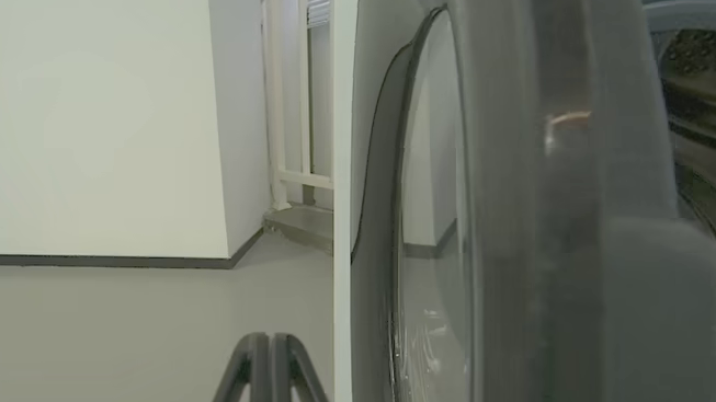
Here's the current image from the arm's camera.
Query: Taking pixel (103, 332) as the closer one, how much farther is pixel (34, 167) (meters)?
Result: 0.36 metres.
Query: Determine the distance from pixel (90, 219) to pixel (34, 167). Use meters.
Result: 0.23 metres.
Query: Can you see whether pixel (394, 102) or pixel (97, 33) is farther from the camera?
Result: Pixel (97, 33).
Query: Say the depth of pixel (34, 20). Use meters.
Result: 1.43 metres.
Query: Can you tell how far pixel (114, 285) is from the camera (meters)?
Result: 1.48 metres.
Query: Estimate the true distance between pixel (394, 102) and pixel (103, 332). Use meters.
Result: 1.02 metres.
